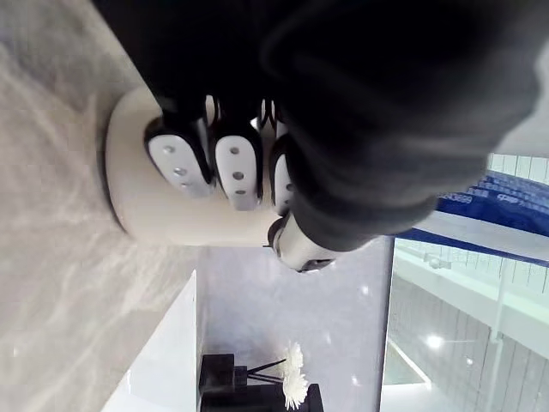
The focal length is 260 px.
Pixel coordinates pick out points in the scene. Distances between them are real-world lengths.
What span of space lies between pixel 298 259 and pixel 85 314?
9.4 centimetres

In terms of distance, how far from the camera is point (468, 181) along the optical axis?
0.065 m

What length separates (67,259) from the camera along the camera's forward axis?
97 millimetres

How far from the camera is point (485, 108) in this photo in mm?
47

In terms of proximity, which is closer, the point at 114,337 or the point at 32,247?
the point at 32,247

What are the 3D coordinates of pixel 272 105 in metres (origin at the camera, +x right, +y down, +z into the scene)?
(-0.004, -0.038, 0.089)

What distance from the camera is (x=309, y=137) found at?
6.1 centimetres

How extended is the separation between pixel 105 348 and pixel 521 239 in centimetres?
20.7

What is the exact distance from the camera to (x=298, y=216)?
0.086m

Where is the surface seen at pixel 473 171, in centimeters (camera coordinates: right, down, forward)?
(4.5, -1.0, 6.2)

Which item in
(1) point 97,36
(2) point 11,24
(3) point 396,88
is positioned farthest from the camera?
(1) point 97,36

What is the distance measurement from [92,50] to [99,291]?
0.335ft

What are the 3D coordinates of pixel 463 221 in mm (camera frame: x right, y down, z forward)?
(86, 3, 123)

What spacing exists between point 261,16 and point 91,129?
9.6cm

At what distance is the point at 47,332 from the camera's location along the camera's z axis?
9.0 centimetres

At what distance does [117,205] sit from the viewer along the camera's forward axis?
12.5 centimetres

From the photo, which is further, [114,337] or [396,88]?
[114,337]

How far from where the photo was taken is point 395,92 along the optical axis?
0.046m

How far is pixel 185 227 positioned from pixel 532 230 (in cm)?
16.4

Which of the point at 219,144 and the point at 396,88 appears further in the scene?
the point at 219,144

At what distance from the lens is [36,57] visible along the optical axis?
0.078 meters

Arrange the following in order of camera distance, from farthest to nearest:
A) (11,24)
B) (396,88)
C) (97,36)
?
(97,36) → (11,24) → (396,88)

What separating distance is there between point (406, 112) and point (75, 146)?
115 millimetres
